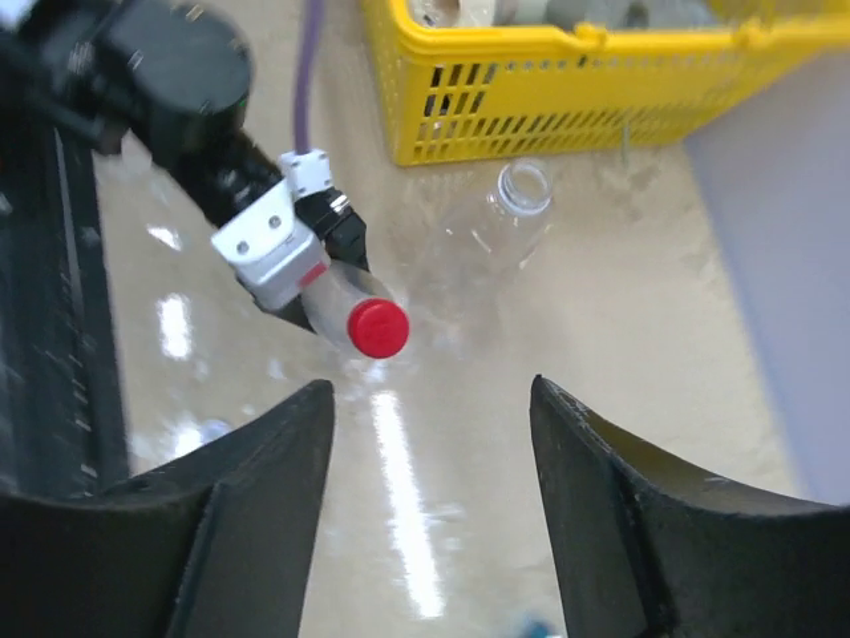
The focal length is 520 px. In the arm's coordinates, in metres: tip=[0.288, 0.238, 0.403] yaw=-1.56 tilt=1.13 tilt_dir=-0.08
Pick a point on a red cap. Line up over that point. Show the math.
Red cap: pixel (379, 326)
Going straight down, the gripper lands at: (359, 439)
Error right in the image ≈ -0.005 m, ignoring height (the point only appears right of the landing spot because of the viewpoint)
Error up in the image ≈ 0.049 m
Image right, in the arm's axes = (cos(yaw), sin(yaw)) = (cos(-1.56), sin(-1.56)) = (0.011, -1.000)
Image up, in the arm's axes = (-sin(yaw), cos(yaw)) = (1.000, 0.011)
Move = error right × image right + error up × image up = -0.005 × (0.011, -1.000) + 0.049 × (1.000, 0.011) = (0.049, 0.006) m
Goal = tip + move = (0.288, 0.238) + (0.049, 0.006) = (0.337, 0.244) m
Length of the move = √(0.049² + 0.006²) = 0.049 m
Lined up before the move (within 0.02 m)? 0.049 ≥ 0.02, so no
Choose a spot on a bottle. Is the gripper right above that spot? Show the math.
Bottle: pixel (349, 309)
Going straight down, the gripper lands at: (359, 439)
Error right in the image ≈ -0.020 m
Error up in the image ≈ 0.064 m
Image right, in the arm's axes = (cos(yaw), sin(yaw)) = (cos(-1.56), sin(-1.56)) = (0.011, -1.000)
Image up, in the arm's axes = (-sin(yaw), cos(yaw)) = (1.000, 0.011)
Move = error right × image right + error up × image up = -0.020 × (0.011, -1.000) + 0.064 × (1.000, 0.011) = (0.064, 0.021) m
Goal = tip + move = (0.288, 0.238) + (0.064, 0.021) = (0.352, 0.259) m
Length of the move = √(0.064² + 0.021²) = 0.067 m
Lined up (within 0.02 m)? 0.067 ≥ 0.02, so no
